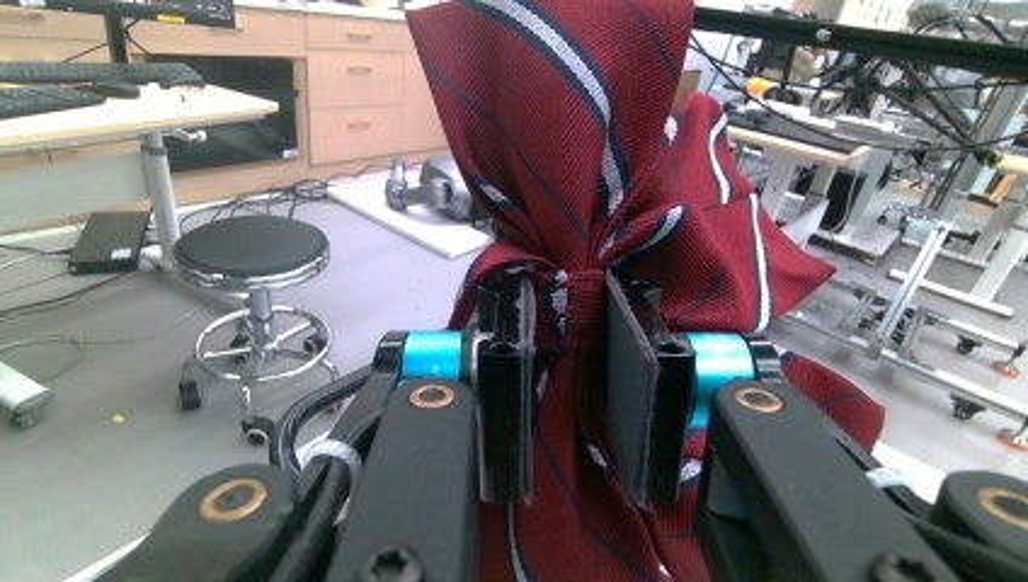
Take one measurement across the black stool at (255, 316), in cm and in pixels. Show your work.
Physical size: about 52.4 cm
Edge pixels: (252, 216), (259, 441)
Apparent size = sqrt((259 - 252)^2 + (441 - 216)^2) = 225 px
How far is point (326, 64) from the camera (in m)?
2.492
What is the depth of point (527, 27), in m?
0.084
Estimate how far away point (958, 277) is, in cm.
263.5
